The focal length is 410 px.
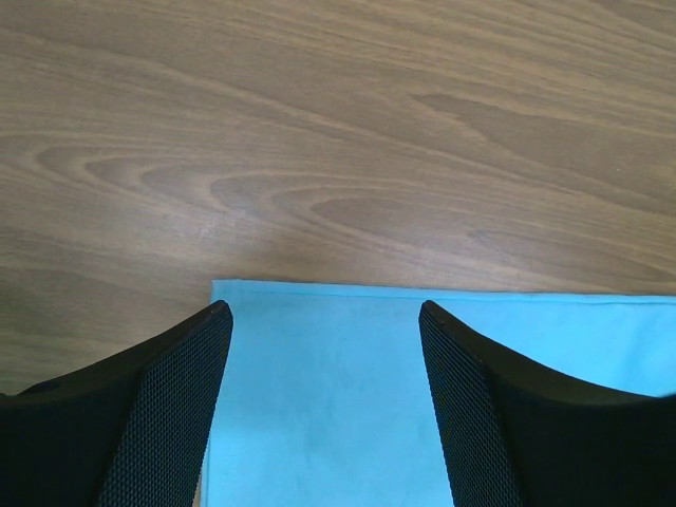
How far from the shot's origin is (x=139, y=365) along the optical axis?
88 millimetres

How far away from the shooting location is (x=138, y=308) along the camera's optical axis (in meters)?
0.217

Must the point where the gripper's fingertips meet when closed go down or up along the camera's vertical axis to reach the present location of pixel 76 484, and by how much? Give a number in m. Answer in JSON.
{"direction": "down", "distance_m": 0.018}

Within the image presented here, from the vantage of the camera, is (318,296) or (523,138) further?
(523,138)

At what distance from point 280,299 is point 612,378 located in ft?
0.713

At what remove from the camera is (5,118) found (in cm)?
20.6

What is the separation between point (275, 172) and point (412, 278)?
99 mm

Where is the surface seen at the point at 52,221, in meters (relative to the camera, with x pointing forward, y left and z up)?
(0.210, 0.148, 0.019)

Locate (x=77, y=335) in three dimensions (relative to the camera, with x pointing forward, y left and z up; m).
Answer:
(0.213, 0.137, -0.040)

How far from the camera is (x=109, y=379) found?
0.079 metres

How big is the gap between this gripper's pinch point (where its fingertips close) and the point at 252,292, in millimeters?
88

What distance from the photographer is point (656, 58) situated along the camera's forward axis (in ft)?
0.884

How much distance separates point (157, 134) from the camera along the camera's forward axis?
218mm

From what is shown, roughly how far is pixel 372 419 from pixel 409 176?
14.3cm

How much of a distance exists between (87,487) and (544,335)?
0.251 m

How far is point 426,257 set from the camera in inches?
9.61

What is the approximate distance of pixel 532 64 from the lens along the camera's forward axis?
25.4 centimetres

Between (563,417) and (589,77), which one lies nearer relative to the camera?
(563,417)

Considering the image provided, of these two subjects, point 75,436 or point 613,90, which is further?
point 613,90

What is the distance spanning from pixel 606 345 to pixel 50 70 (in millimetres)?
356

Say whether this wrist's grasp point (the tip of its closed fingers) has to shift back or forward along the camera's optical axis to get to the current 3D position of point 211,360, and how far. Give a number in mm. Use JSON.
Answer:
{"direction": "back", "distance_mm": 22}

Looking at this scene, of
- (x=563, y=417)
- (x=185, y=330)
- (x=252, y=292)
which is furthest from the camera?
(x=252, y=292)

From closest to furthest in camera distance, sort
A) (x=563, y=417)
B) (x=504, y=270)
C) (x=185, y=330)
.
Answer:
(x=563, y=417), (x=185, y=330), (x=504, y=270)

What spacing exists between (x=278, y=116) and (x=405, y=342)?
0.483ft

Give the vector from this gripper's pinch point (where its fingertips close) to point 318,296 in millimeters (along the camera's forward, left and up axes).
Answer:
(84, 6, -2)

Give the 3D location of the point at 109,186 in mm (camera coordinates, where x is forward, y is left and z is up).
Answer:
(214, 121, 38)

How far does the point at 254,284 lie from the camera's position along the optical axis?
227mm
